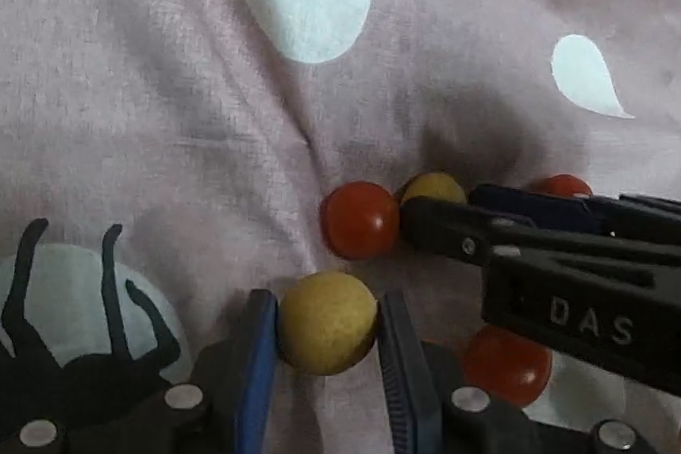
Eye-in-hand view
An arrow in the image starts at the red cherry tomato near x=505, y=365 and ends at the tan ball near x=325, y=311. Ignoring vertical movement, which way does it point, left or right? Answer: Left
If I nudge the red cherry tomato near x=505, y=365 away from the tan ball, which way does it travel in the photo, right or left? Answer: Right
